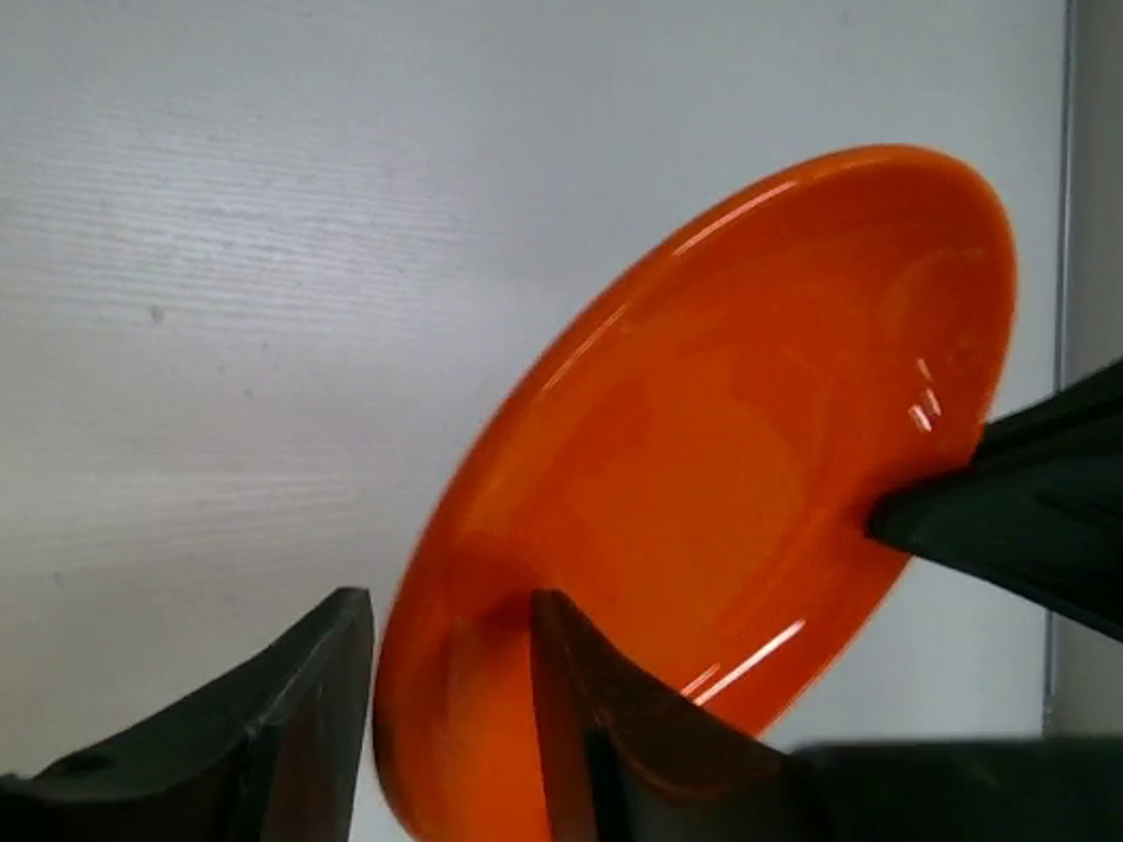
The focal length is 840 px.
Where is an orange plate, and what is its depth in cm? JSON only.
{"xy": [793, 361], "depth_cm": 16.3}
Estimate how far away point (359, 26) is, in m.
0.310
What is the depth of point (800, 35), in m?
0.439
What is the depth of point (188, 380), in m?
0.287
